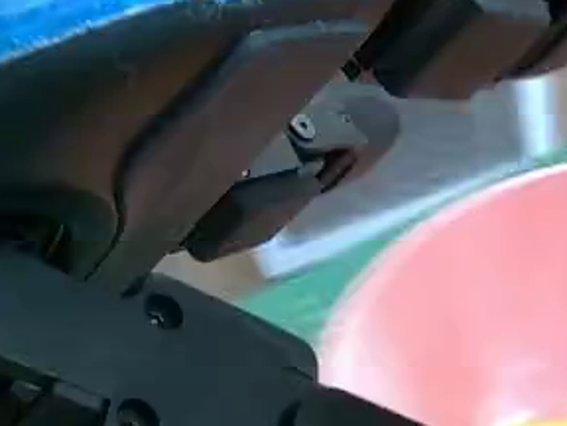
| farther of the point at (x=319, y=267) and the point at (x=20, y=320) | point at (x=319, y=267) |
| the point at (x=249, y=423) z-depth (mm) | 76 |
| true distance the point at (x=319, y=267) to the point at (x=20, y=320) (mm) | 395 |
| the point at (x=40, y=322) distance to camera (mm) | 68 |
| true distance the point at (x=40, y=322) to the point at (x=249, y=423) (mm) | 23 |
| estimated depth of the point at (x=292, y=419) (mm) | 78 |
